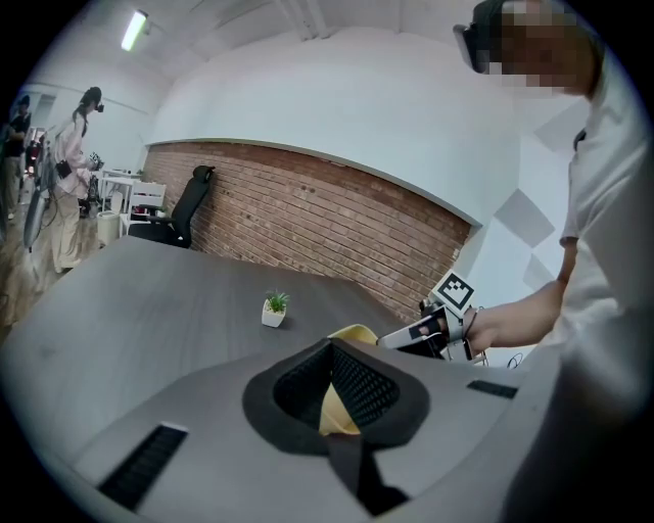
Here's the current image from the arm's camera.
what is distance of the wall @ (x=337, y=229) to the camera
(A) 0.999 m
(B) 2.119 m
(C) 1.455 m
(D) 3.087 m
(A) 0.999 m
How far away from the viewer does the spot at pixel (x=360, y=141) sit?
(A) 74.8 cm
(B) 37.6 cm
(A) 74.8 cm
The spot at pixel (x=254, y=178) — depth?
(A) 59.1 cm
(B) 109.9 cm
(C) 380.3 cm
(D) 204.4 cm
(B) 109.9 cm
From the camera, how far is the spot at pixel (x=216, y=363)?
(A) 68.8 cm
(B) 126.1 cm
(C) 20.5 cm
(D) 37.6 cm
(C) 20.5 cm
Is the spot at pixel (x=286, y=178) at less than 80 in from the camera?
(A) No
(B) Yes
(B) Yes
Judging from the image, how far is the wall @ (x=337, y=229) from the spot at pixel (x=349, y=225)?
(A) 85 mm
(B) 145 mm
(A) 85 mm
